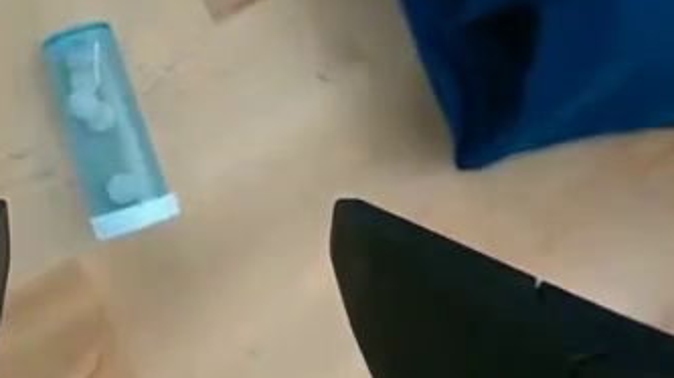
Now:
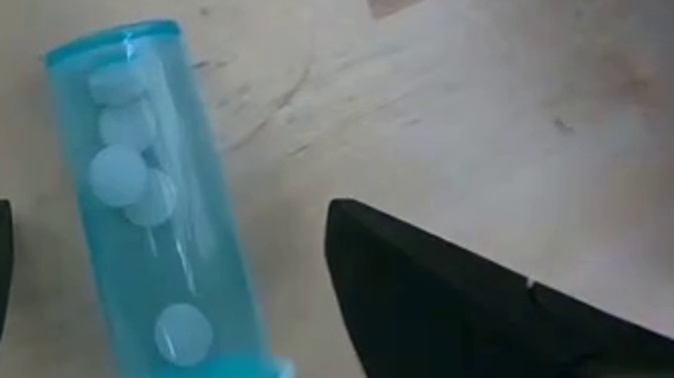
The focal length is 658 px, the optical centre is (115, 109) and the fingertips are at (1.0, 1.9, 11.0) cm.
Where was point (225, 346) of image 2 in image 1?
[143, 191]
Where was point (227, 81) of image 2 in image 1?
[135, 60]
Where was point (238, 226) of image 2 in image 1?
[149, 131]
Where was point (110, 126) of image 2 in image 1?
[76, 79]
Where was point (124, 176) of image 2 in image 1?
[85, 105]
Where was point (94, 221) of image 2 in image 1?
[71, 132]
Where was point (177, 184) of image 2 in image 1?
[113, 109]
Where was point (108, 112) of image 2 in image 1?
[75, 71]
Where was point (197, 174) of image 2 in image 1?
[123, 104]
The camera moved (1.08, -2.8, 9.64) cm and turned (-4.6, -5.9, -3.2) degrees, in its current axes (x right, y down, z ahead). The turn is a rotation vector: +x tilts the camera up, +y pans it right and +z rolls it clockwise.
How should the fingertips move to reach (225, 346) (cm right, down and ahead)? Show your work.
Same point in image 1: (143, 191)
Lens distortion: small
Without the rotation = (143, 191) rotated by (4.6, 5.9, 3.2) degrees = (208, 142)
Shift in y = 142 - 346 = -204 px
Pixels from centre = 142 - 109 = 33 px
Depth = (focal length × move down - pixels from centre × move ahead) / shift = (658 × (-2.8) - 33 × 9.64) / (-204) = (-1842.4 - 318.12) / (-204) = -2160.52 / (-204) = 10.6 cm
Right of the camera = (x - centre x) × depth / focal length = (225 - 115) × 10.6 / 658 = 1.8 cm
Down from the camera = (y - centre y) × depth / focal length = (346 - 109) × 10.6 / 658 = 3.8 cm
Offset = (right, down, depth) - fingertips = (1.8, 3.8, 10.6) - (1.0, 1.9, 11.0) = (0.8, 1.9, -0.4) cm
If I closed now, would that point be between the fingertips? maybe
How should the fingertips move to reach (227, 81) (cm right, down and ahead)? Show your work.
Same point in image 1: (135, 60)
Lens distortion: small
Without the rotation = (135, 60) rotated by (4.6, 5.9, 3.2) degrees = (208, 9)
Shift in y = 9 - 81 = -72 px
Pixels from centre = 9 - 109 = -100 px
Depth = (focal length × move down - pixels from centre × move ahead) / shift = (658 × (-2.8) - (-100) × 9.64) / (-72) = (-1842.4 - (-964)) / (-72) = -878.4 / (-72) = 12.2 cm
Right of the camera = (x - centre x) × depth / focal length = (227 - 115) × 12.2 / 658 = 2.1 cm
Down from the camera = (y - centre y) × depth / focal length = (81 - 109) × 12.2 / 658 = -0.5 cm
Offset = (right, down, depth) - fingertips = (2.1, -0.5, 12.2) - (1.0, 1.9, 11.0) = (1.1, -2.4, 1.2) cm
If I closed now, would that point be between the fingertips? no
